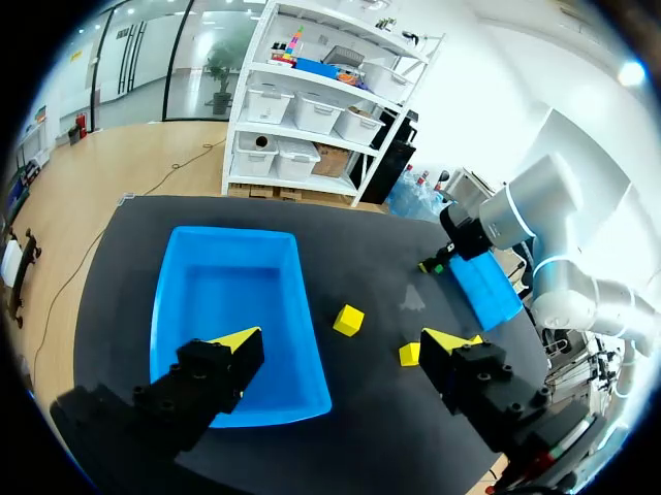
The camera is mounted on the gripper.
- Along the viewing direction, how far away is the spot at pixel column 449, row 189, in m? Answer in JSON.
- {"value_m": 2.682}
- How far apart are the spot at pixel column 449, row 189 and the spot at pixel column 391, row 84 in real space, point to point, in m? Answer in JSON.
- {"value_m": 1.984}
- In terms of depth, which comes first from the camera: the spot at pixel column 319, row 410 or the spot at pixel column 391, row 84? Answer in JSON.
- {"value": "spot at pixel column 319, row 410"}
